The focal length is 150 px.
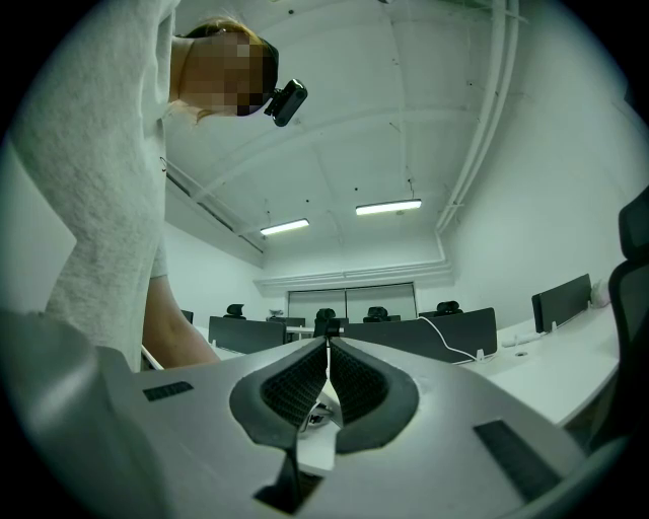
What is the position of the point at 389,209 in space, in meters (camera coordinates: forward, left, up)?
(2.579, -1.128, 0.903)

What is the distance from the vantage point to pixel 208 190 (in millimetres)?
2456

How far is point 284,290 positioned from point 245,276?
3.910ft

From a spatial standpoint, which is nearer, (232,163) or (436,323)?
(436,323)

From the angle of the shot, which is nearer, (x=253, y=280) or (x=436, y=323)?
(x=436, y=323)

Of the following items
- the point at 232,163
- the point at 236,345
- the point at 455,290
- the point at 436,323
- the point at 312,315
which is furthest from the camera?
the point at 312,315

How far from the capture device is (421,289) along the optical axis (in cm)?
331.0

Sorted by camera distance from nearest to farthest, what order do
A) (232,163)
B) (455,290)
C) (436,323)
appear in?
(436,323) → (232,163) → (455,290)

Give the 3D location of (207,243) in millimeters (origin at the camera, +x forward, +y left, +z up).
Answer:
(3028, 2794, 363)

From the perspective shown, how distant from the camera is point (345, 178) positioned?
270.8 centimetres

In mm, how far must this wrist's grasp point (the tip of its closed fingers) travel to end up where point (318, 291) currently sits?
4218

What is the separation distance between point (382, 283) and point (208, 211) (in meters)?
4.692

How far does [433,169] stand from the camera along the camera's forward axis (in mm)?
2268

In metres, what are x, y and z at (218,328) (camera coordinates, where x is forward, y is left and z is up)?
(1.067, 0.917, -0.587)

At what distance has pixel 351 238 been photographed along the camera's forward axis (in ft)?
13.632

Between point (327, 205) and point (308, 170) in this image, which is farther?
point (327, 205)

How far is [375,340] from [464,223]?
3289mm

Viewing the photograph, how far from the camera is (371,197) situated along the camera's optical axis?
10.088ft

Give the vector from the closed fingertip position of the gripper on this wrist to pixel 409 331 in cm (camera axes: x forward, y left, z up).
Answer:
(53.7, -39.9, -29.6)

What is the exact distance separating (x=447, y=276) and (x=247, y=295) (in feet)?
17.312

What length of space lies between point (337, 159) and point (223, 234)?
10.678 ft

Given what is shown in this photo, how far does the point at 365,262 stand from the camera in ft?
12.598

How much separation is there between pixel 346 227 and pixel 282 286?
246.1cm

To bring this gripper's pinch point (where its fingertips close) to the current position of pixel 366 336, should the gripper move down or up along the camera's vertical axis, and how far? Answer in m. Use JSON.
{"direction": "down", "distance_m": 0.329}

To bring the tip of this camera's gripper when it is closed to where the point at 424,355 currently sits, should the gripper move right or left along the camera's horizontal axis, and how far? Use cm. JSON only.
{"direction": "right", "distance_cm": 46.8}

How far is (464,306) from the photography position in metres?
2.567

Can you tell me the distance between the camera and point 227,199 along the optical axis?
3.030 m
